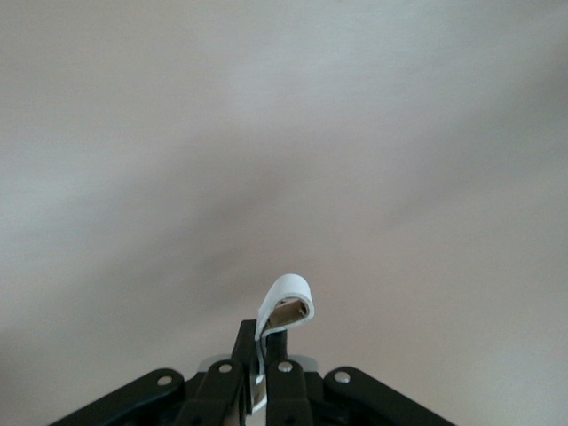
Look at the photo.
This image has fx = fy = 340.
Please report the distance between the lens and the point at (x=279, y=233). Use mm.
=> 302
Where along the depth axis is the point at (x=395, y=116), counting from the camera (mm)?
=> 275
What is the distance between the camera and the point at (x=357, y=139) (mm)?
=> 280
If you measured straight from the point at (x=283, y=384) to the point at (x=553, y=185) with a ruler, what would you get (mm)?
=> 311
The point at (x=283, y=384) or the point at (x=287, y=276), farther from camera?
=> point at (x=287, y=276)
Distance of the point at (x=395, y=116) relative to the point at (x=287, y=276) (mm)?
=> 180
